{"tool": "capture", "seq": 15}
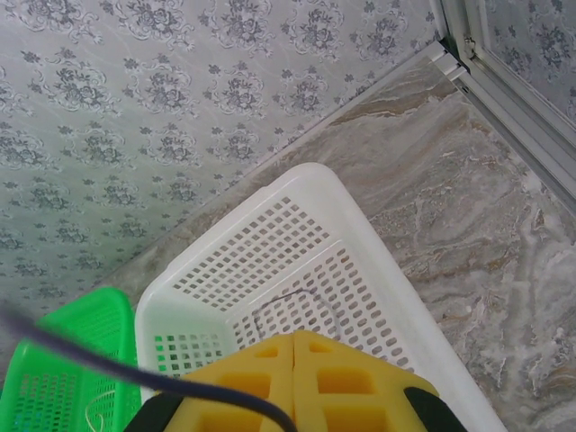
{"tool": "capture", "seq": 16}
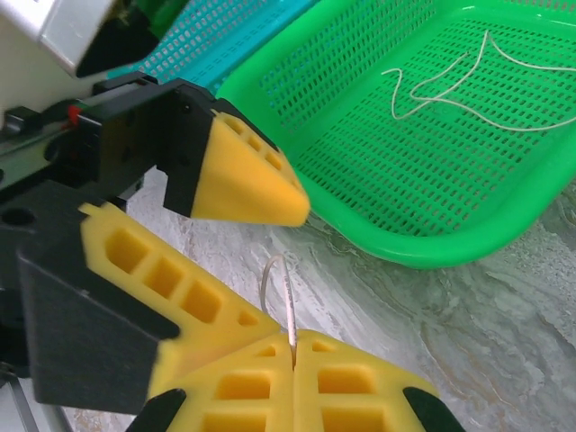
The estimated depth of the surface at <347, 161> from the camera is three hundred forty-four millimetres.
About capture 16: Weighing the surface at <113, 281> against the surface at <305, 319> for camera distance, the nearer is the surface at <113, 281>.
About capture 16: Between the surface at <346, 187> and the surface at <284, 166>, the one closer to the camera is the surface at <284, 166>.
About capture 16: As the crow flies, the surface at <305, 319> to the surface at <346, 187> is one hundred twenty-six millimetres.
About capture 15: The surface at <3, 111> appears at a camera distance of three hundred sixty-three millimetres.
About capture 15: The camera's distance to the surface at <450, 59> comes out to four hundred seventeen millimetres.
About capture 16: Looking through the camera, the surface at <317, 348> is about eighty-two millimetres away.
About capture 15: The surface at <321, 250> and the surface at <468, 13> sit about three hundred fourteen millimetres from each other.
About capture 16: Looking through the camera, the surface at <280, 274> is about three hundred six millimetres away.
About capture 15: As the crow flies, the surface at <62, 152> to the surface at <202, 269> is two hundred thirty-one millimetres.
